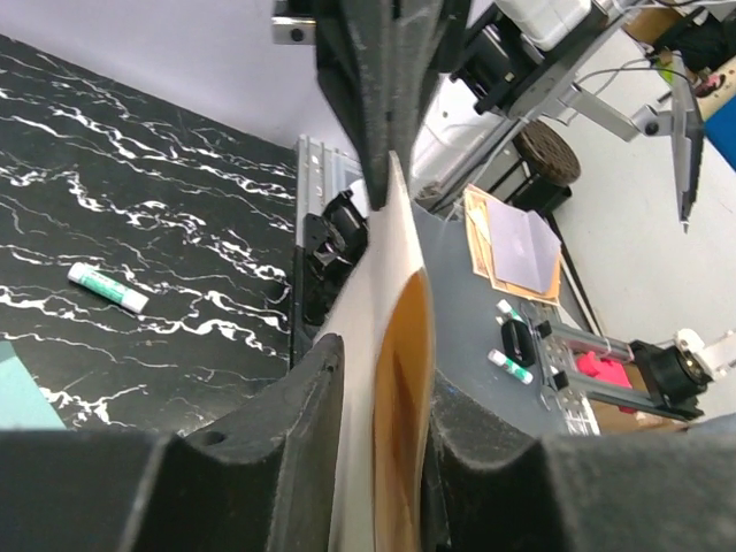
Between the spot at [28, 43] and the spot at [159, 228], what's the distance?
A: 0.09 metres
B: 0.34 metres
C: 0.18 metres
B
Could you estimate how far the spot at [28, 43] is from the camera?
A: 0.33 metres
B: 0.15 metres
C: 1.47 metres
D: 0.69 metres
D
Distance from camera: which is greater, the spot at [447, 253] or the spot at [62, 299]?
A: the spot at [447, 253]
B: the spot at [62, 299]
A
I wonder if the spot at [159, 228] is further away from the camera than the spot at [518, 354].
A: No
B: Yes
A
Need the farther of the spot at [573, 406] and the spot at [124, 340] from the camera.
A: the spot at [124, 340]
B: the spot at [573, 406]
B
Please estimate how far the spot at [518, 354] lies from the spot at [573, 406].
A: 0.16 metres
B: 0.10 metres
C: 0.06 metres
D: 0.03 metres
A
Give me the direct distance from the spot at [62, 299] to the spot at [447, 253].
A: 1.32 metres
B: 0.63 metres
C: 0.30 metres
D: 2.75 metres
B
